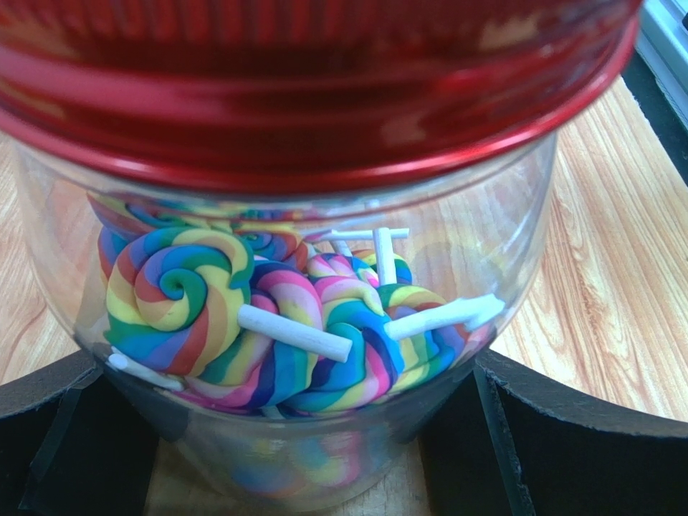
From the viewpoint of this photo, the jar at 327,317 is 7 centimetres away.
